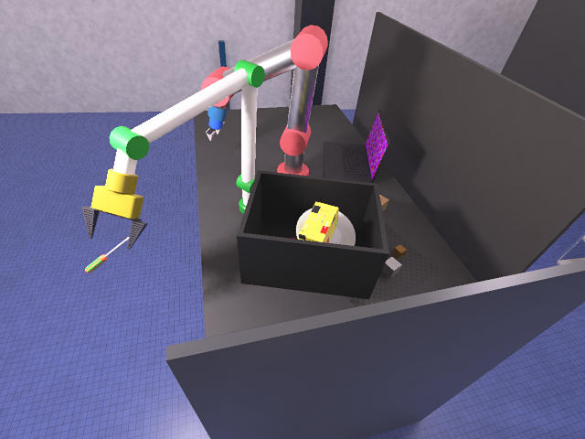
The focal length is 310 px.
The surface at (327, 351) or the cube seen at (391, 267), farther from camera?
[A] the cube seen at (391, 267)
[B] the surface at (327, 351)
[A] the cube seen at (391, 267)

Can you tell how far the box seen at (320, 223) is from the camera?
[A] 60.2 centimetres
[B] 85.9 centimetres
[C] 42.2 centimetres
[B] 85.9 centimetres

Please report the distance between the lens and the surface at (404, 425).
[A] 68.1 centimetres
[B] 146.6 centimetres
[B] 146.6 centimetres

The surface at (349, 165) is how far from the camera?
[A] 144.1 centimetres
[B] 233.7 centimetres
[A] 144.1 centimetres

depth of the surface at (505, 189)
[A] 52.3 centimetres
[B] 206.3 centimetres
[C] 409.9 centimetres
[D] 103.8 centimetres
[D] 103.8 centimetres

